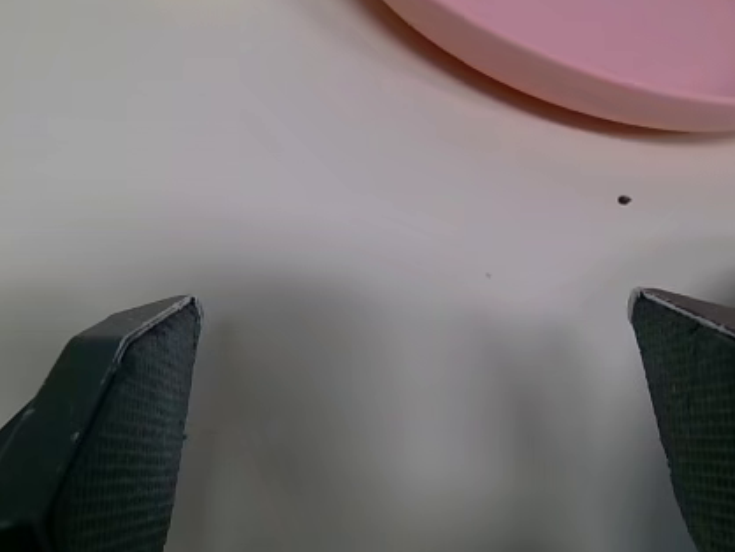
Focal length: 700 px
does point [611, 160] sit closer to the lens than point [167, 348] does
no
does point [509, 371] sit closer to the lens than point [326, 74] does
yes
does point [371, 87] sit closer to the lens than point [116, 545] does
no
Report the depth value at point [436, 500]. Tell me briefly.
About 12cm.
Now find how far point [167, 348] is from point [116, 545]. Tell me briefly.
Approximately 3cm.
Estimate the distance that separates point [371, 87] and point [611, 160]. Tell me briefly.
Best guess: 7cm.
